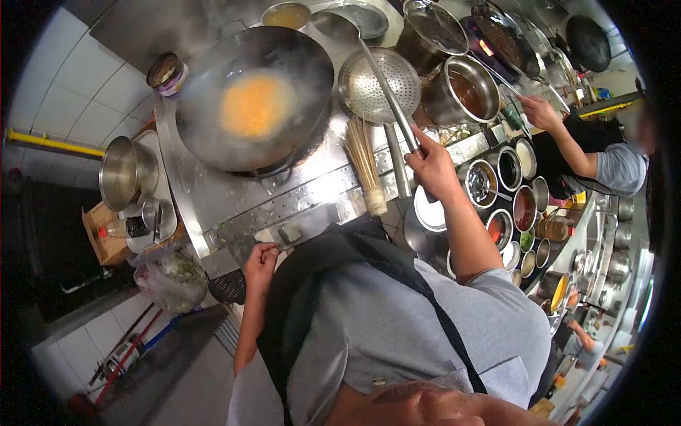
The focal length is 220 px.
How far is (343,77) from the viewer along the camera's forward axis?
1.885 ft

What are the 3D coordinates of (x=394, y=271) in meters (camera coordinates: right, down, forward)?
(0.083, 0.090, 0.267)

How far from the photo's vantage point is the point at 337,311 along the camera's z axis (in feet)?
0.749

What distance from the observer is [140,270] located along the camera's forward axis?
79.9cm

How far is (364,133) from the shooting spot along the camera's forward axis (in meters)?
0.606

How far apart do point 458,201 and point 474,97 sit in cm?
59.4

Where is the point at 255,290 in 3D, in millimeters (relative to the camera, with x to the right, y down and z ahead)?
(-158, 184, 411)

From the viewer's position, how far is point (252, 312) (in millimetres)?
395

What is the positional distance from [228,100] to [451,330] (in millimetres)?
701

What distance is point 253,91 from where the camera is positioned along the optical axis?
0.546 m

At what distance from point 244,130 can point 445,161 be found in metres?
0.504

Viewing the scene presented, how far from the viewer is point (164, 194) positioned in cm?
62.8

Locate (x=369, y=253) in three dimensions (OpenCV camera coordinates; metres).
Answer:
(0.056, 0.076, 0.315)

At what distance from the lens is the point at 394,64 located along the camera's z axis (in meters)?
0.582

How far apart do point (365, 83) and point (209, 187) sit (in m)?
0.610

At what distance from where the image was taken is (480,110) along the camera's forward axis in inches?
25.09
